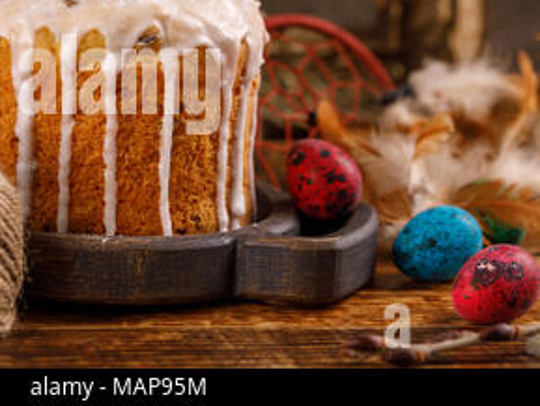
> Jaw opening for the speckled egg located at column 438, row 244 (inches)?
1.1
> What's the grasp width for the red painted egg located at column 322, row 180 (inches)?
1.0
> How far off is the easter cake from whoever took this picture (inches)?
27.2
